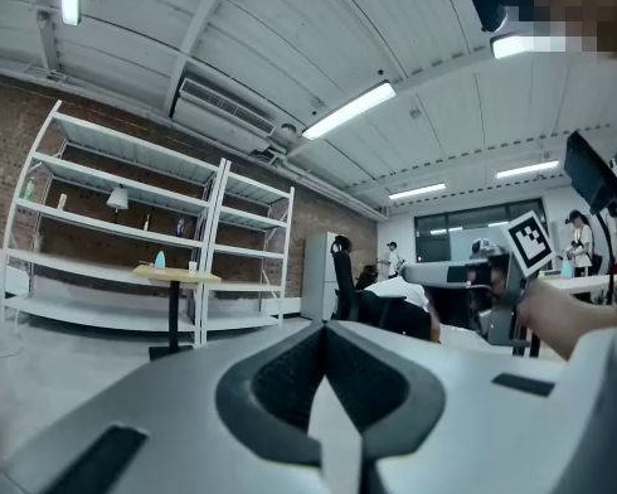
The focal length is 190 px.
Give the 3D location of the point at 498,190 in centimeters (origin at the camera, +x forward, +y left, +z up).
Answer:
(330.4, -475.2, 132.1)

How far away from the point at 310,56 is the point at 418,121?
5.583ft

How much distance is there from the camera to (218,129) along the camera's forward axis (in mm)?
2167

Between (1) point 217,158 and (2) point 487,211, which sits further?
(2) point 487,211

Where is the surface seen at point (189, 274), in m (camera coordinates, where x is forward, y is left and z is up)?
(1.356, 0.912, -0.219)

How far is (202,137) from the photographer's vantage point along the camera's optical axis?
223.9 cm

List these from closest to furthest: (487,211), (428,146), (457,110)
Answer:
(457,110)
(428,146)
(487,211)

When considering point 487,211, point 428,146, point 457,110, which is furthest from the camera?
point 487,211

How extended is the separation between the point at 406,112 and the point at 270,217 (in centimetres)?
262.1

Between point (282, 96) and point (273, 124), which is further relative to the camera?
point (273, 124)

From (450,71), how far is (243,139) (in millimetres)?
2660

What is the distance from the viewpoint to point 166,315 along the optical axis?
6.275 ft

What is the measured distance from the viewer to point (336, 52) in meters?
1.31

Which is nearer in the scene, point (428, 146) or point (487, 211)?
point (428, 146)

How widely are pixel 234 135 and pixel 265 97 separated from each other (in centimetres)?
66.4

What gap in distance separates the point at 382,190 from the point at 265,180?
9.556ft

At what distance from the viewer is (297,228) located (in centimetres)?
356.9

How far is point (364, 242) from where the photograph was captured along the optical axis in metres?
5.22

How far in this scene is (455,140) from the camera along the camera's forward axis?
7.304ft

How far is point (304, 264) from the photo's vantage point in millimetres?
3537

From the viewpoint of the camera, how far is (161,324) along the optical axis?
164.4cm

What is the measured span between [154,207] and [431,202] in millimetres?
6024

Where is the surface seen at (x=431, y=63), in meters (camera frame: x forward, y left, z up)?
(1.186, -1.231, 1.879)
